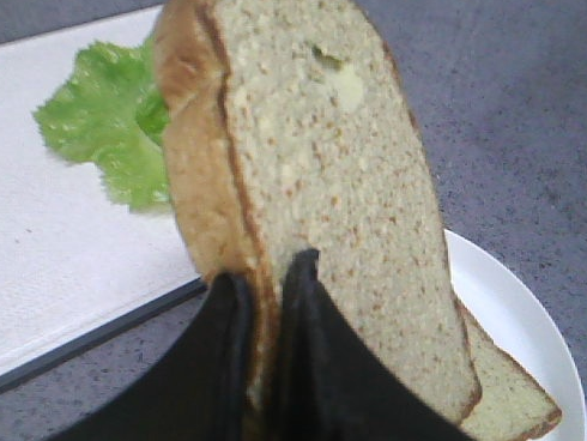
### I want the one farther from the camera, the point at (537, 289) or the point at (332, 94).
The point at (537, 289)

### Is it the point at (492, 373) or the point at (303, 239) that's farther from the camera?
The point at (492, 373)

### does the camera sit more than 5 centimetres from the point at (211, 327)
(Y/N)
Y

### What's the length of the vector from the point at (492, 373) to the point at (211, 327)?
23.2 centimetres

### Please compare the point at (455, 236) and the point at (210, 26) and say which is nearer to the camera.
The point at (210, 26)

